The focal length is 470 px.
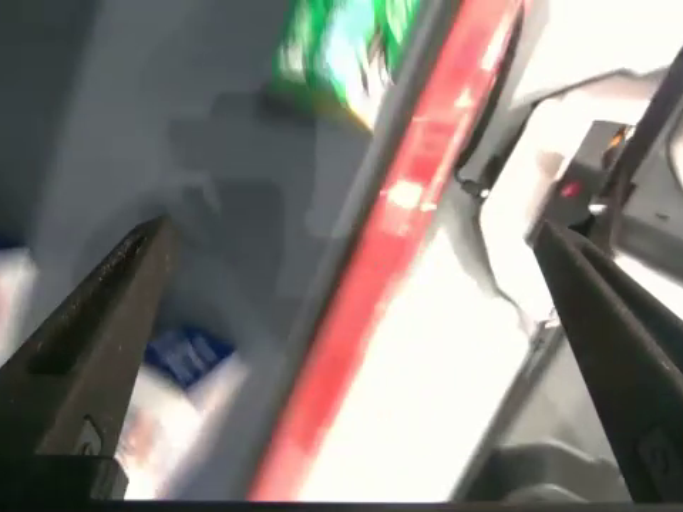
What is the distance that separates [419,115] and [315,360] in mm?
121

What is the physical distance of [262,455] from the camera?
0.23 m

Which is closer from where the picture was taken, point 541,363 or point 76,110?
point 76,110

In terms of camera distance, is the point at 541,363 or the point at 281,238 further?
the point at 541,363

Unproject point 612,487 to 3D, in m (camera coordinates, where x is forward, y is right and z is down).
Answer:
(0.340, 0.196, 0.168)

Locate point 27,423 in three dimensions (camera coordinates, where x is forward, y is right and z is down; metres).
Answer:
(0.068, -0.048, 0.026)

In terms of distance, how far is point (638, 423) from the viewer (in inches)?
3.58

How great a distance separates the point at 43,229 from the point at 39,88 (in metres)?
0.07

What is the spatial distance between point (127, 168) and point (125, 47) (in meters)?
0.06

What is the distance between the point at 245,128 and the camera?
21.5 cm

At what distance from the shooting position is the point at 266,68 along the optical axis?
8.33 inches

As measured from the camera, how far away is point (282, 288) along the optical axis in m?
0.21

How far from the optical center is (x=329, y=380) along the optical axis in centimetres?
23.2

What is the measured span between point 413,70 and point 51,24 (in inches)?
7.09

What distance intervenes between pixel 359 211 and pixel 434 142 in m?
0.05

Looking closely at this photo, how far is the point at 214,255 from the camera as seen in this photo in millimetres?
220

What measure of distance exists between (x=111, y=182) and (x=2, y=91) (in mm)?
76

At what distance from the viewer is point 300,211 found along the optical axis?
0.21 m

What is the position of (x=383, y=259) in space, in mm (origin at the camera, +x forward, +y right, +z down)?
(229, 21, 2)

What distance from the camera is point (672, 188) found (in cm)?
34.6
